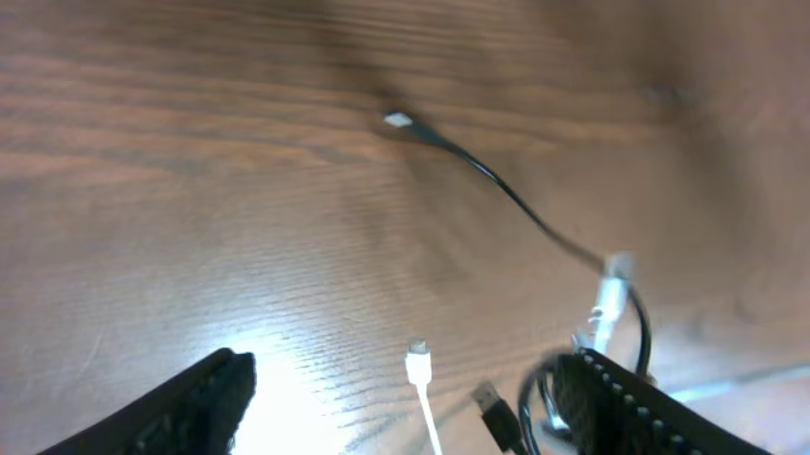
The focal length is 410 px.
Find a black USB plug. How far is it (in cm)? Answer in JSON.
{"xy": [492, 407], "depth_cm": 33.1}
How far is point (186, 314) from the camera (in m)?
0.238
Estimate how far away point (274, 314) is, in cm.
25.8
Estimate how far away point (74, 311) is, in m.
0.217
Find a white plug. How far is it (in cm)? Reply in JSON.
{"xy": [418, 367], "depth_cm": 30.1}
